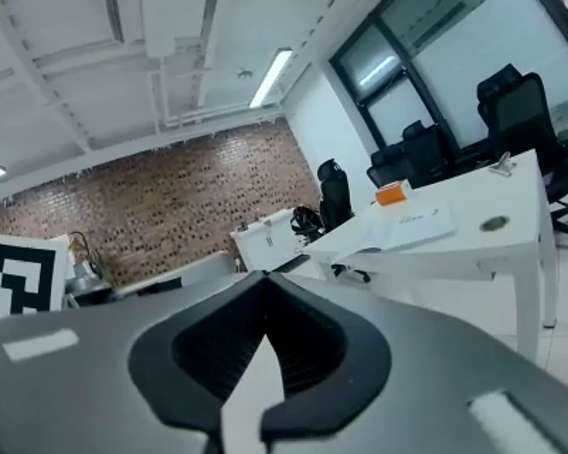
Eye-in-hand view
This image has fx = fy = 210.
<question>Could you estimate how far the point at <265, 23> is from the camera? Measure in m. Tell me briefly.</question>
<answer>Estimated at 1.67 meters.</answer>
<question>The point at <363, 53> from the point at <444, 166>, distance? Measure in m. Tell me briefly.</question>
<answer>Around 1.82 meters, point to point.</answer>
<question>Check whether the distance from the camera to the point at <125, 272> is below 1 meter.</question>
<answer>Nope.</answer>
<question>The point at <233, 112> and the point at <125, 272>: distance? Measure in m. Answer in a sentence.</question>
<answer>It comes to 2.97 meters.</answer>
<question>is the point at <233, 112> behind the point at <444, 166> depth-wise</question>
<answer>Yep.</answer>
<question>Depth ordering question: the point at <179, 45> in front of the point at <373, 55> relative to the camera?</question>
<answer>Yep.</answer>
